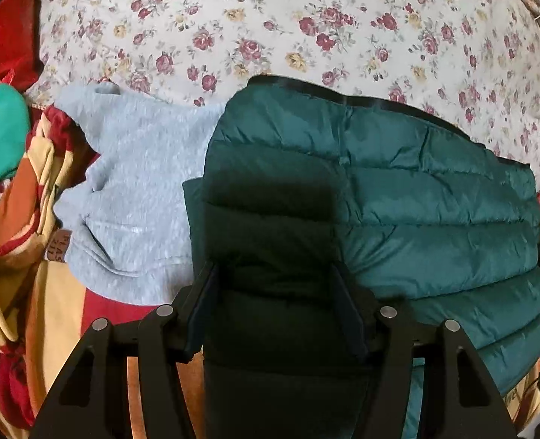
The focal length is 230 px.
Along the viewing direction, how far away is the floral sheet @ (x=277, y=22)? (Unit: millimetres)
I'd estimate 208 millimetres.
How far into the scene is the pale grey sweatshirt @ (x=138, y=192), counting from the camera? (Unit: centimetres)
Somewhere near 20.3 centimetres.
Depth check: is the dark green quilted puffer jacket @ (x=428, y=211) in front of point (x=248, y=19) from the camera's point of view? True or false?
True
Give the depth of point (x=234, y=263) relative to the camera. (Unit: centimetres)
The depth is 11.7 centimetres.
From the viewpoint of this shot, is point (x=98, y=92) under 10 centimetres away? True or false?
False
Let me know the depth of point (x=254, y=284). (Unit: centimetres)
Depth: 11.5 centimetres.
